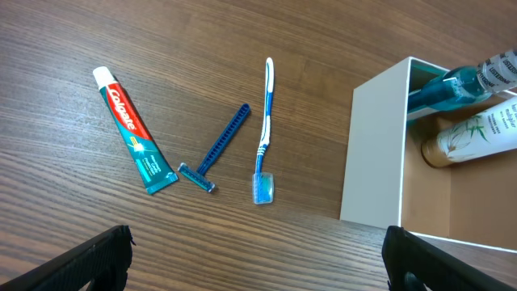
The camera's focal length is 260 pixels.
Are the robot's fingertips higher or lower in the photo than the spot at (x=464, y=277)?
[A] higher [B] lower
A
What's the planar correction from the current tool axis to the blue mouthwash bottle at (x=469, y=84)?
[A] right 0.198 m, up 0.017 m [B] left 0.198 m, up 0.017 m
A
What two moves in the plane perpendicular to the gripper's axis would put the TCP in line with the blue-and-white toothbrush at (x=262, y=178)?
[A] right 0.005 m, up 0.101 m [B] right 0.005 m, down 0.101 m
B
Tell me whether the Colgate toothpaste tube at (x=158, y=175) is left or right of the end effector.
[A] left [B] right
A
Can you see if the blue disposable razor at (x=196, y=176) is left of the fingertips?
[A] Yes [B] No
A
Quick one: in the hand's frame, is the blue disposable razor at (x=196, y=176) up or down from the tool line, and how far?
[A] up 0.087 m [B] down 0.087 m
B
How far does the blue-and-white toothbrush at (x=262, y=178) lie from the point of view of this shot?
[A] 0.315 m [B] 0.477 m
A
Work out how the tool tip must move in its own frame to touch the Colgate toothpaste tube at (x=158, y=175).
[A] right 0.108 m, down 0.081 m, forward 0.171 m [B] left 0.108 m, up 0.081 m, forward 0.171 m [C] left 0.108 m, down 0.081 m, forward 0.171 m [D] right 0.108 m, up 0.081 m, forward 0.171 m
C
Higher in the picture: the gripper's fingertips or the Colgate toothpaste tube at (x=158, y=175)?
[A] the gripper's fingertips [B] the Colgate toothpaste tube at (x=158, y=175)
B
